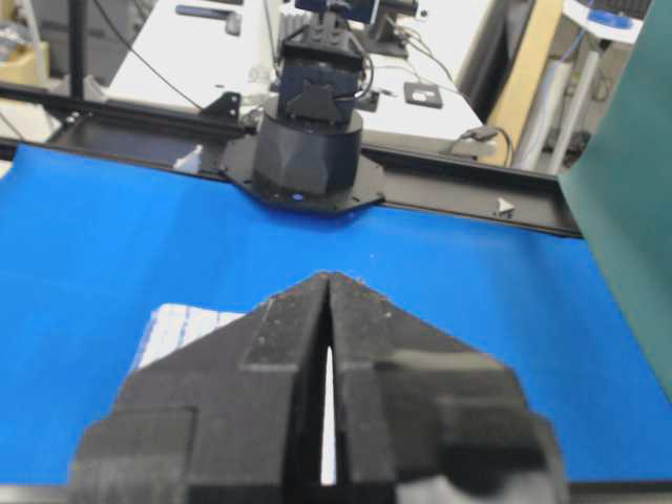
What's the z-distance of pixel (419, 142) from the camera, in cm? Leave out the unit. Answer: 111.5
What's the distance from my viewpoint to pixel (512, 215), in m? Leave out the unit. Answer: 0.891
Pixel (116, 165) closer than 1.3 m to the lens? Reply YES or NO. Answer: YES
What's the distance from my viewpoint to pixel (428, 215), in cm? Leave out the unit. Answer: 83.9
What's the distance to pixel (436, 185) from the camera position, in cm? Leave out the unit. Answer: 93.3
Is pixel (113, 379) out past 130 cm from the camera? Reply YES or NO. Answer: NO
